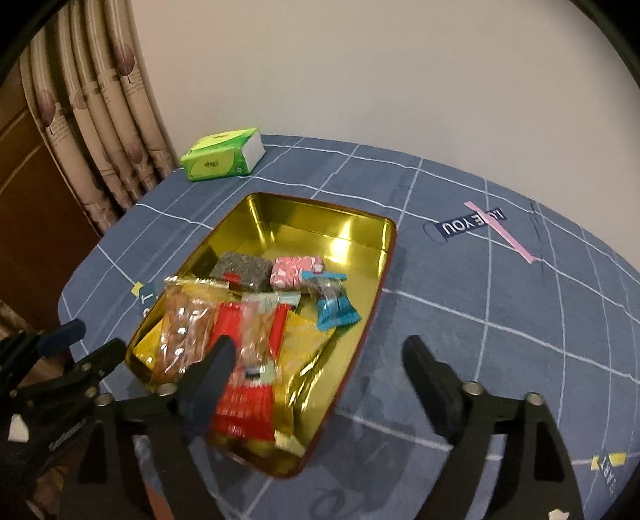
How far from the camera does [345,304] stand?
20.9 centimetres

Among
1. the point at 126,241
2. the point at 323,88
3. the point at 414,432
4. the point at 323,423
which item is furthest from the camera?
the point at 323,88

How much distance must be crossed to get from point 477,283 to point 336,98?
1.327 feet

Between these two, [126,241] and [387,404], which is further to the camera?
[126,241]

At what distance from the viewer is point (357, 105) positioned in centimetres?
38.2

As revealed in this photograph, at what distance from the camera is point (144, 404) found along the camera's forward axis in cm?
5.8

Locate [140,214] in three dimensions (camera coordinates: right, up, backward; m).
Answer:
(-0.349, 0.112, -0.381)

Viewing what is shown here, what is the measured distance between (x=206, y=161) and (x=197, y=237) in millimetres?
167

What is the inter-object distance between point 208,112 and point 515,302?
794 millimetres

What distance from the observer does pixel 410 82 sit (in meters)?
0.30

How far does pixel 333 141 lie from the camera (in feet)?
1.50

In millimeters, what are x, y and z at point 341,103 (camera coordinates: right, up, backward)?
(45, 323, -392)

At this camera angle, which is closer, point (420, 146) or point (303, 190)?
point (303, 190)

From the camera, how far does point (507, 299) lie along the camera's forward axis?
8.41 inches

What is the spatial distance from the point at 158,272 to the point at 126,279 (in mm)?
68

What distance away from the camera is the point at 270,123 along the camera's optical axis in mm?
495

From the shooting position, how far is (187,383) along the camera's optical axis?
72 mm

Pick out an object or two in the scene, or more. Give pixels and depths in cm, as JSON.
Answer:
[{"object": "gold tin tray", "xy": [360, 224], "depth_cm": 25.2}, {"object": "yellow packet", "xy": [304, 344], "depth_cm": 18.4}, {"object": "pink candy", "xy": [296, 272], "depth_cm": 22.9}, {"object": "grey block", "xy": [240, 270], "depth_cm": 23.3}, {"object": "blue-wrapped candy", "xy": [334, 306], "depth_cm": 20.4}, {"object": "red packet", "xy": [240, 400], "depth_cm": 13.4}]
